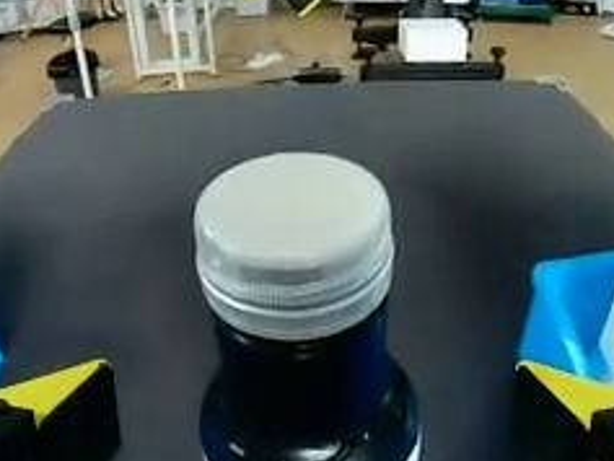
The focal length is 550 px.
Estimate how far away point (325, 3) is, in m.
3.863
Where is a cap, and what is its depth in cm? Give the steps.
Location: (296, 247)
Opposite edges: (198, 247), (392, 247)
Size in the image = 392 − 198 = 194 px
True size ≈ 3.7 cm
Distance = focal length × true size ÷ size in the image = 550 × 3.7 ÷ 194 = 10.5 cm
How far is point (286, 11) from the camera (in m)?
3.840
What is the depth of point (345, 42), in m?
3.185
